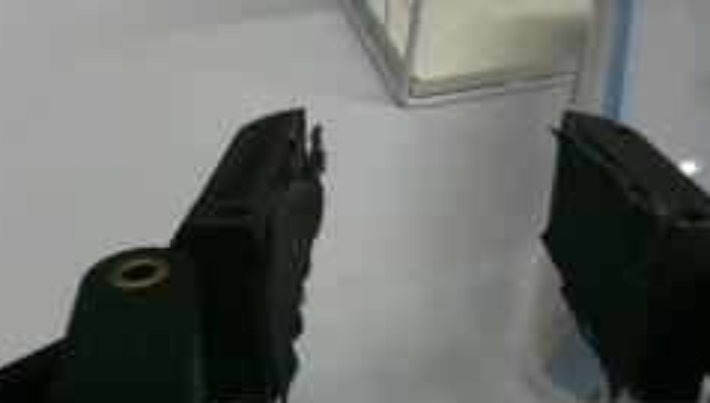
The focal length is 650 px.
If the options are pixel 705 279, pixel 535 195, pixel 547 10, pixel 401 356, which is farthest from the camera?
pixel 547 10

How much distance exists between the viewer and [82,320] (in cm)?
6.6

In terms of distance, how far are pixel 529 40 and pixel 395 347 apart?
16.8cm

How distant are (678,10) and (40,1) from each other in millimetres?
289

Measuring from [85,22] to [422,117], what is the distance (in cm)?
16.9

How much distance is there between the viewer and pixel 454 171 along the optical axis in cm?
25.8

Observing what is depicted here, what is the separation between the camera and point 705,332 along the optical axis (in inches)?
3.00

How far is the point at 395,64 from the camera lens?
286mm

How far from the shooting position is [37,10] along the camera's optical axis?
1.028 ft

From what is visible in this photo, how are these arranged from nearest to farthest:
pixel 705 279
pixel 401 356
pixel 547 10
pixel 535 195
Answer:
pixel 705 279
pixel 401 356
pixel 535 195
pixel 547 10

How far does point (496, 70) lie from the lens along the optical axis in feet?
0.933

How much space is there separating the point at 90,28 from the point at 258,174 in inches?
10.22

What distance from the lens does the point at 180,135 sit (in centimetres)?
26.2

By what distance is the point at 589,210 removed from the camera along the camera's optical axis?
89 millimetres

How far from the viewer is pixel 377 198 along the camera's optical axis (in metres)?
0.247

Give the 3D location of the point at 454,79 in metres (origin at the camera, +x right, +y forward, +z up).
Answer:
(0.044, 0.280, 0.054)

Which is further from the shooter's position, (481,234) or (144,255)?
(481,234)

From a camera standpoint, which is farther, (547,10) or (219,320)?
(547,10)

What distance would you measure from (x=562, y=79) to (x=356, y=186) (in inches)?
4.74

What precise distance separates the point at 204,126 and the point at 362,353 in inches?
4.64

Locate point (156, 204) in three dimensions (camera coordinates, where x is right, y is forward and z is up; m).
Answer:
(-0.072, 0.239, -0.001)

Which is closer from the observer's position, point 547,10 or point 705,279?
point 705,279

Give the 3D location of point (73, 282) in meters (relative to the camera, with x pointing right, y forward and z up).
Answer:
(-0.092, 0.216, -0.026)
